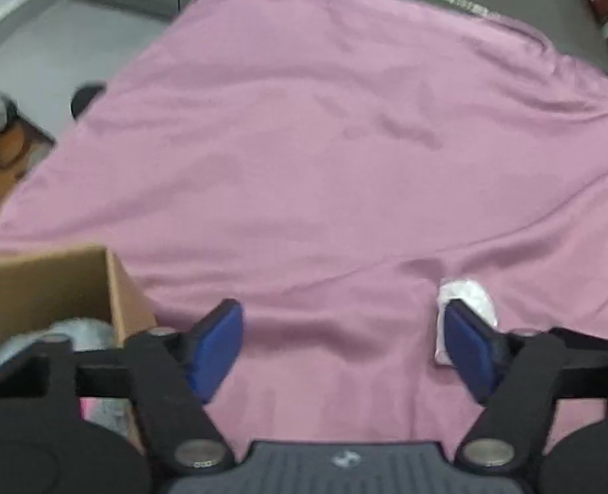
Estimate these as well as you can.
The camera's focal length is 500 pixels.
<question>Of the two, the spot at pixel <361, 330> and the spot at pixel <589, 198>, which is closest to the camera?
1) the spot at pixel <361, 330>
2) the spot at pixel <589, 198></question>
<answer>1</answer>
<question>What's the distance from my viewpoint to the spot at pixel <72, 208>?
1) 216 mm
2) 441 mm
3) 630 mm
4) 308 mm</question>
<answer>4</answer>
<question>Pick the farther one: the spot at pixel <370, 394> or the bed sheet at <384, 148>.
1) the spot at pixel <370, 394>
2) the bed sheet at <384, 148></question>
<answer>2</answer>
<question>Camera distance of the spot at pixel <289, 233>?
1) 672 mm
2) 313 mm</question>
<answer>2</answer>
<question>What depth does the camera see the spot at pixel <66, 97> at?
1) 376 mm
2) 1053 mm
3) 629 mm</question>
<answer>2</answer>
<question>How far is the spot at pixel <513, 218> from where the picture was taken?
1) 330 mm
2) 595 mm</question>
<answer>1</answer>
